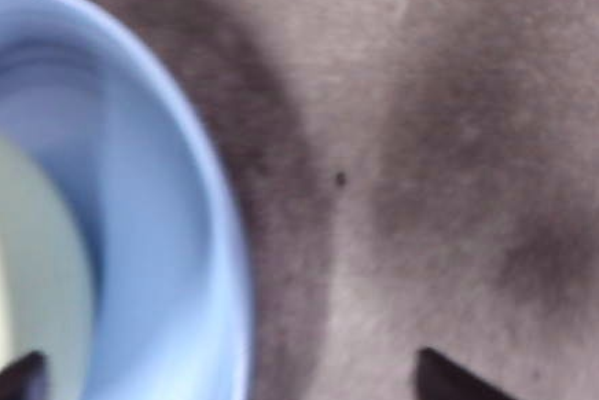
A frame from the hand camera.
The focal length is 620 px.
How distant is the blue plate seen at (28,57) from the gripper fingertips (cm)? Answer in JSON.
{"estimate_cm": 14.2}
